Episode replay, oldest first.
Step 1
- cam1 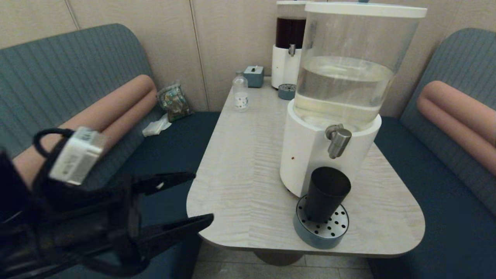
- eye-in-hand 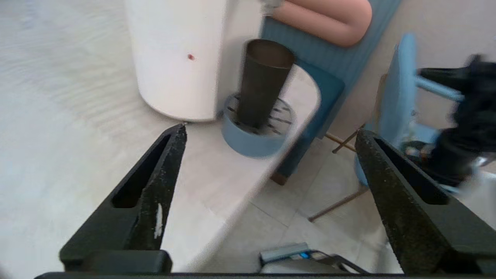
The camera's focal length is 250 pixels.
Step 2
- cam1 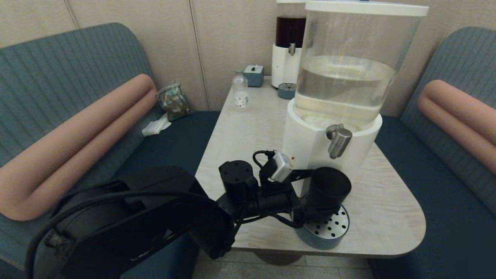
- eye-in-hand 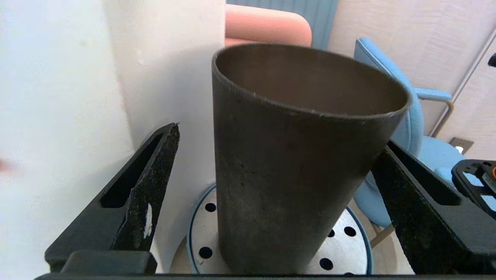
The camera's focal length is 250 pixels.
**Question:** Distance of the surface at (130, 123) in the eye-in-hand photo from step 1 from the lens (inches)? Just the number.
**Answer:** 18.0

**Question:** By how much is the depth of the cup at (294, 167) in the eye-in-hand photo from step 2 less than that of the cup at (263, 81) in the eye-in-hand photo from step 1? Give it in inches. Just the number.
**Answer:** 10.6

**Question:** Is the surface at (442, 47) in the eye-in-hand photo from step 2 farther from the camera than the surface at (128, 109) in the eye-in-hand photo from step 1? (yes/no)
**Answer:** yes

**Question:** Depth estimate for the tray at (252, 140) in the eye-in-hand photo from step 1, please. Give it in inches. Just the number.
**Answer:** 16.3

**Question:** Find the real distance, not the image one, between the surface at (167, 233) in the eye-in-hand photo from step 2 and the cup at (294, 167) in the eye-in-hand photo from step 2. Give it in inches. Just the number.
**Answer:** 4.7

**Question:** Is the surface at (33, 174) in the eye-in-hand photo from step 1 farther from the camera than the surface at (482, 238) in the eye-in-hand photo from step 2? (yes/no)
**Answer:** yes

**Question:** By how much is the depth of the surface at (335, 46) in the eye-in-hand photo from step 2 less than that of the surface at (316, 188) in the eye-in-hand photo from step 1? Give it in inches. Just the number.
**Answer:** 13.6

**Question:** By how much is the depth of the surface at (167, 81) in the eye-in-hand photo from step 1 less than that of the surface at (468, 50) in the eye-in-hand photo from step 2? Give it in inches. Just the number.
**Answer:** 21.3

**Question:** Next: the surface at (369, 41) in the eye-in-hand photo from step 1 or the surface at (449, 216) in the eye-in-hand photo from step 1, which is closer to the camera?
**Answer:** surface at (449, 216) in the eye-in-hand photo from step 1

